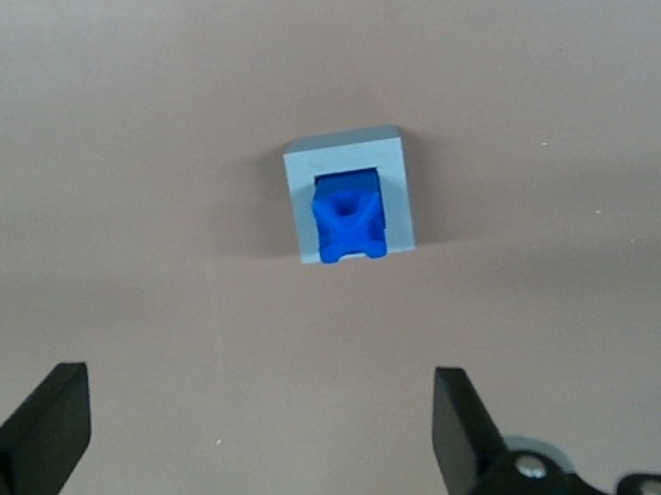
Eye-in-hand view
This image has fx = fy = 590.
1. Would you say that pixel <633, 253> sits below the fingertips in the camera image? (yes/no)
No.
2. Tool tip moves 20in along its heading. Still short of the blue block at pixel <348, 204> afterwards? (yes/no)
No.
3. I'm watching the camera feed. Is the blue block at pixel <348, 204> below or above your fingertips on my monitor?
The blue block at pixel <348, 204> appears above the fingertips in the camera image.
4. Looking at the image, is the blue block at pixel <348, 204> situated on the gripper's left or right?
Right, judging by the image.
